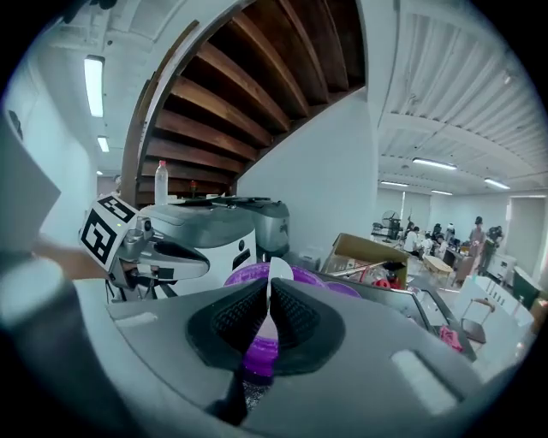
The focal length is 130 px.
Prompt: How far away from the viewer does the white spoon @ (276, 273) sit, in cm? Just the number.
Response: 12

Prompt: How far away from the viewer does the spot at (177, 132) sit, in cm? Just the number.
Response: 75

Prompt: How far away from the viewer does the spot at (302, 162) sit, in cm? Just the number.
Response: 135

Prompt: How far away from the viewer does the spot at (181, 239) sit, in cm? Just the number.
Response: 37

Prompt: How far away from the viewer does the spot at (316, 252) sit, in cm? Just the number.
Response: 109

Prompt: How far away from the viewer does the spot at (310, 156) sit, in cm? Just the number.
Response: 131

